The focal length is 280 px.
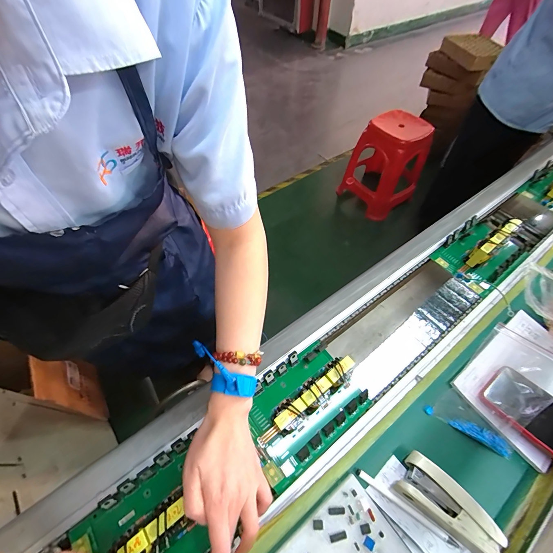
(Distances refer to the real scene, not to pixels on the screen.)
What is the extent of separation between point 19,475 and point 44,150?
0.647 meters

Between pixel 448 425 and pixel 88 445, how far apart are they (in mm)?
919

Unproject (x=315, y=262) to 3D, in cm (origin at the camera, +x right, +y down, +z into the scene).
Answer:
(25.2, -8.7, 177.9)

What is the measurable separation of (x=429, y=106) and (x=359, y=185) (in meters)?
1.147

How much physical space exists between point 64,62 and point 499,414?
1.869 feet

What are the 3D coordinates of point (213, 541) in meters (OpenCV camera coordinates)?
(-0.057, 0.243, 0.255)

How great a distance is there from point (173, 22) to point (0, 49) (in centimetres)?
9.7

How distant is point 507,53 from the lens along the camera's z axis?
130.9 centimetres

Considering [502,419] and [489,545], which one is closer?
[489,545]

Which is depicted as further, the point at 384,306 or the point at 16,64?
the point at 384,306

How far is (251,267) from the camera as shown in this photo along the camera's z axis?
1.071 feet

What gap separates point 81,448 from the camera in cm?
75.5

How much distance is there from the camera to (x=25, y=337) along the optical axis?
14.94 inches

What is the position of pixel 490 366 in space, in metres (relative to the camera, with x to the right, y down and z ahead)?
(0.310, 0.130, 0.404)

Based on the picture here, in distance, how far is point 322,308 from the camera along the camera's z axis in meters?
0.478

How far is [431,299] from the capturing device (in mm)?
625

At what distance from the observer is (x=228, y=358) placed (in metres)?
0.309

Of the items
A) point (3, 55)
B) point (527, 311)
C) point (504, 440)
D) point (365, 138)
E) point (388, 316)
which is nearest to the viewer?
point (3, 55)

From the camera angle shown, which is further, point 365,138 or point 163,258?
point 365,138

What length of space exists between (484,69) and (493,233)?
6.273 feet

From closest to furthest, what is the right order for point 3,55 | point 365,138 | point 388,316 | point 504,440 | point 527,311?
point 3,55 < point 504,440 < point 527,311 < point 388,316 < point 365,138

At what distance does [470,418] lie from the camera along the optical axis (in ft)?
1.288

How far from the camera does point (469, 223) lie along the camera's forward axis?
1.953 ft
